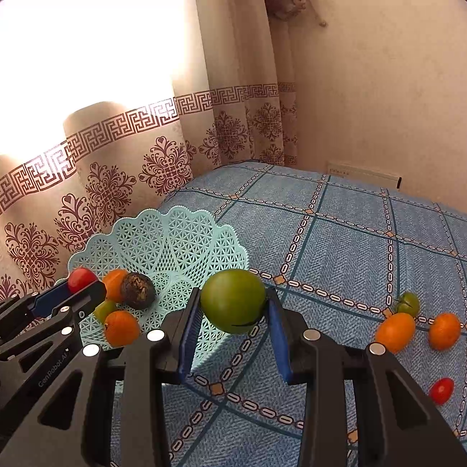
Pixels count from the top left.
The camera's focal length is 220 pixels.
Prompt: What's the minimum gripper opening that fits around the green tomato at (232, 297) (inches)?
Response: ~1.2 inches.

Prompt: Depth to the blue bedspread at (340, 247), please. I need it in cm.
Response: ~25.3 centimeters.

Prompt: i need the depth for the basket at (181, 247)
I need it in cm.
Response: ~26.4 centimeters.

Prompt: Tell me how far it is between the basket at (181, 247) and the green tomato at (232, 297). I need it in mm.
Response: ~176 millimeters.

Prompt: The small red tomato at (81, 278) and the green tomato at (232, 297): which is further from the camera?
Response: The small red tomato.

